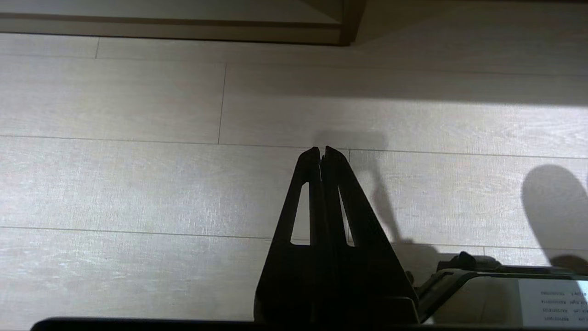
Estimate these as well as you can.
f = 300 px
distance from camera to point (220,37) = 688 millimetres
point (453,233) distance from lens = 626 millimetres
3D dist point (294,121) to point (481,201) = 438 millimetres
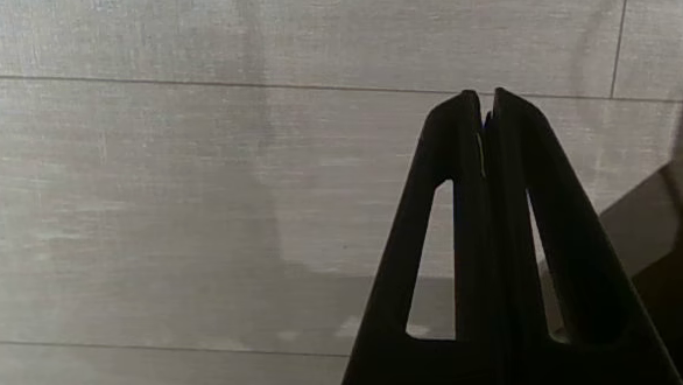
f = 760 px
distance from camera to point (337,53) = 440 millimetres
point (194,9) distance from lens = 438 millimetres
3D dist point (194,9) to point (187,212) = 133 millimetres
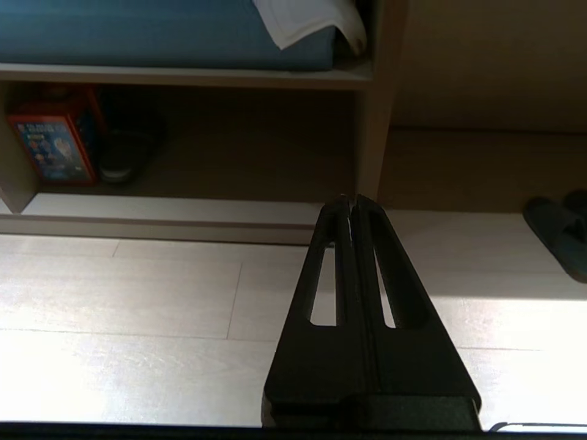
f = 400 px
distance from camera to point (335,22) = 629 millimetres
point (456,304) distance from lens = 845 millimetres
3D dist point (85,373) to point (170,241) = 341 millimetres
